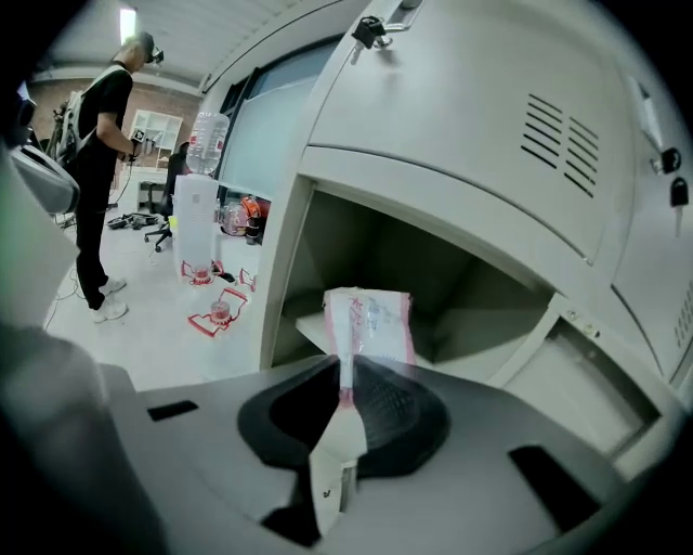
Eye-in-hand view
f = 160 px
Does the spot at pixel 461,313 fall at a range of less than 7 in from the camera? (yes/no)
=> No.
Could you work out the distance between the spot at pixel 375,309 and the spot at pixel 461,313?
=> From the spot at pixel 375,309 to the spot at pixel 461,313 it is 10.0 in.
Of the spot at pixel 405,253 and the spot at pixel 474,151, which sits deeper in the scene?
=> When the spot at pixel 405,253 and the spot at pixel 474,151 are compared by camera distance, the farther is the spot at pixel 405,253.
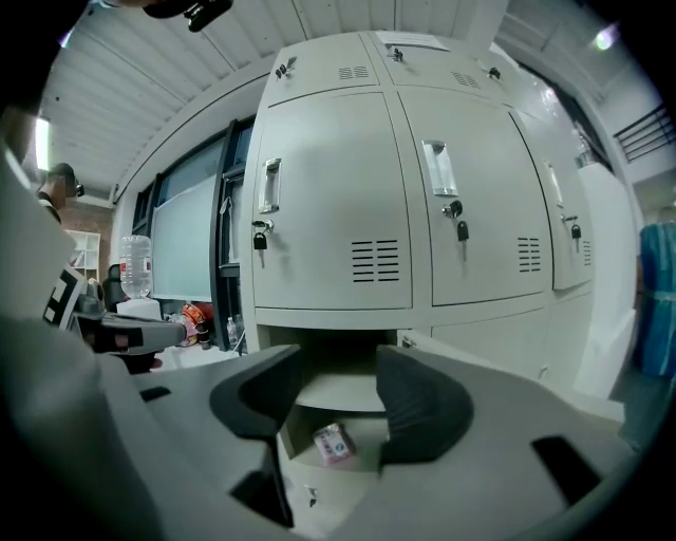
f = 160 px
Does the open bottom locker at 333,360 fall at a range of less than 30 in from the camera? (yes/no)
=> Yes.
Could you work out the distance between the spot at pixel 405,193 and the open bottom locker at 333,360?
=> From the spot at pixel 405,193 to the open bottom locker at 333,360 it is 20.0 in.
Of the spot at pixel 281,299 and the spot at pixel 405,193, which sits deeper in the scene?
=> When the spot at pixel 281,299 and the spot at pixel 405,193 are compared by camera distance, the farther is the spot at pixel 281,299.
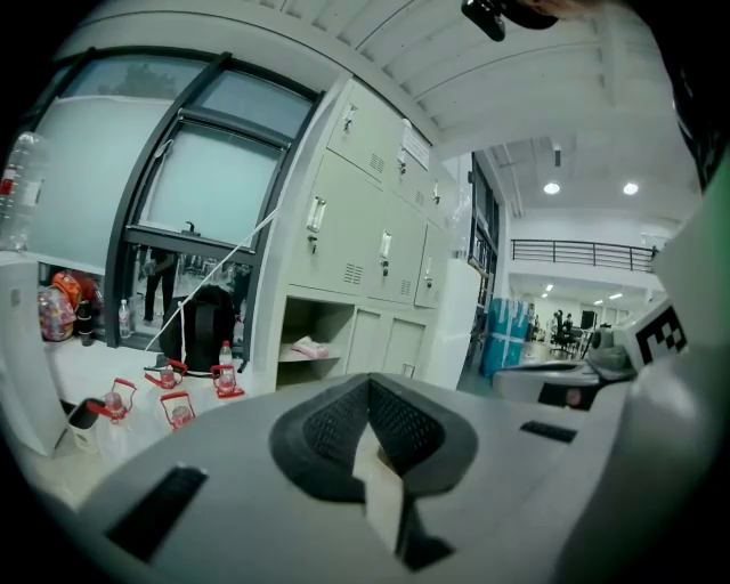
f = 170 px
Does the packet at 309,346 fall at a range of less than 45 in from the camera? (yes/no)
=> Yes.
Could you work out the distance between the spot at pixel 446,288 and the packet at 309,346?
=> From the spot at pixel 446,288 to the packet at 309,346 it is 34.0 in.
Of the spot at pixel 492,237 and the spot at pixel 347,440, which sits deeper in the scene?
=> When the spot at pixel 492,237 and the spot at pixel 347,440 are compared by camera distance, the farther is the spot at pixel 492,237.
